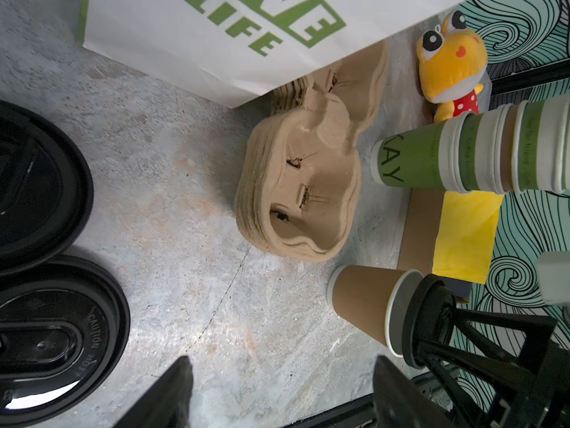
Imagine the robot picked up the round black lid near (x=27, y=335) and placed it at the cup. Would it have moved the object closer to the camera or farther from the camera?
Farther
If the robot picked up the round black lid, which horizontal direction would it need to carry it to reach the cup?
Right
